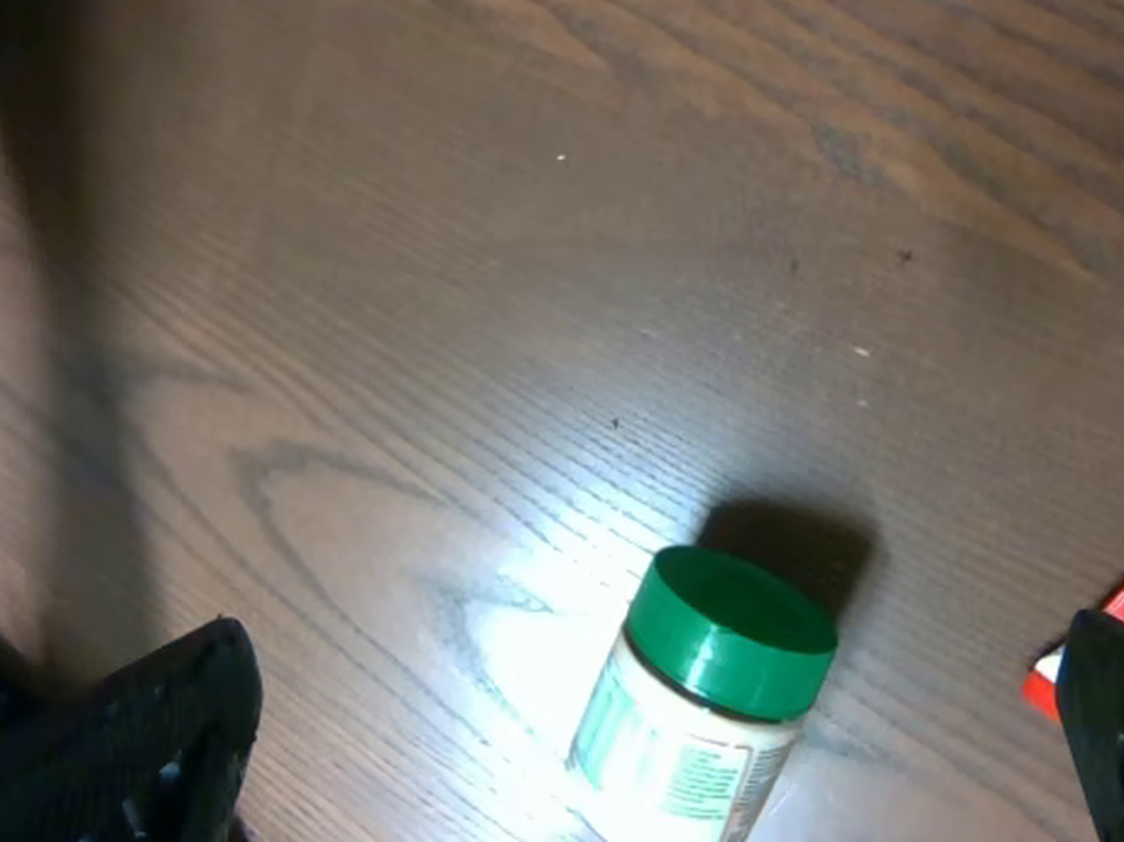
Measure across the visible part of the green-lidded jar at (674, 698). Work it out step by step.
Real size: about 6.0 cm
Edges: (605, 667), (786, 748)
Apparent size = sqrt((786 - 605)^2 + (748 - 667)^2) = 198 px
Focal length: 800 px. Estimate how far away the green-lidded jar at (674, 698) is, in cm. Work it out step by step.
Depth = focal length * real size / apparent size = 800 * 6.0 / 198 = 24.2 cm
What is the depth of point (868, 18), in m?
0.272
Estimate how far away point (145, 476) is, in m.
0.375
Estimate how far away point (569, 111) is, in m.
0.304
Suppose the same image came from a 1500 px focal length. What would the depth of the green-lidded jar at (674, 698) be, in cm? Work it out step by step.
Depth = focal length * real size / apparent size = 1500 * 6.0 / 198 = 45.5 cm
